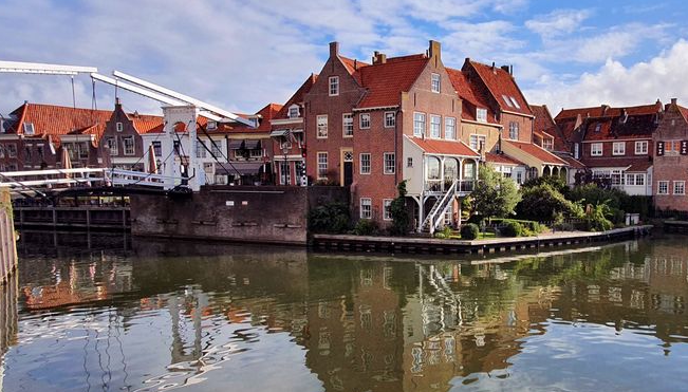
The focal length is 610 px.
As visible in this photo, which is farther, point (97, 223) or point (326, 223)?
point (97, 223)

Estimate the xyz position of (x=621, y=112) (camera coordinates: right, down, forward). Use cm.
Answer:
(2857, -857, 6198)

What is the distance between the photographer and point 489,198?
4086 centimetres

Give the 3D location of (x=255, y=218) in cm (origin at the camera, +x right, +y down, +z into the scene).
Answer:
(-646, 165, 4543)

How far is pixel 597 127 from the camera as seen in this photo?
62606 millimetres

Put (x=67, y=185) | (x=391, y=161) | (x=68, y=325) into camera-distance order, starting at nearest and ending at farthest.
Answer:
1. (x=68, y=325)
2. (x=391, y=161)
3. (x=67, y=185)

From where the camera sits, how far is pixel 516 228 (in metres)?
40.1

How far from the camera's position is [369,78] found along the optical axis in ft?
147

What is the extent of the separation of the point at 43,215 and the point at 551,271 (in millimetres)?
51554

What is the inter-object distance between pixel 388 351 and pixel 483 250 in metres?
21.0

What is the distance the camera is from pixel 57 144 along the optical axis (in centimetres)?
7235

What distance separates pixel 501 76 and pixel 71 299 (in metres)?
46.1

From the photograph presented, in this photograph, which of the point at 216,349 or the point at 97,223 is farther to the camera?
the point at 97,223

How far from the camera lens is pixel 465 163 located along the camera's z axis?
44.6m

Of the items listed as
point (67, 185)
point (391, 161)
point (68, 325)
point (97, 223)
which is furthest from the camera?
point (97, 223)

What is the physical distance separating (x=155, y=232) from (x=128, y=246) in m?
4.77

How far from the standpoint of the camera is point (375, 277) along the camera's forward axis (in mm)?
30311

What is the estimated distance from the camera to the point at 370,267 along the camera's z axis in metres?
33.3

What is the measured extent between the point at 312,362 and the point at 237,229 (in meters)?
30.8

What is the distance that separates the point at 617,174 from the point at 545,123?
981 centimetres

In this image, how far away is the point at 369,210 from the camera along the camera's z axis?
43553 mm

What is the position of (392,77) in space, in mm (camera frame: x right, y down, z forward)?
(3459, -8280, 43338)

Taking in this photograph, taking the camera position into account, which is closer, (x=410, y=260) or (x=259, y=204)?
(x=410, y=260)
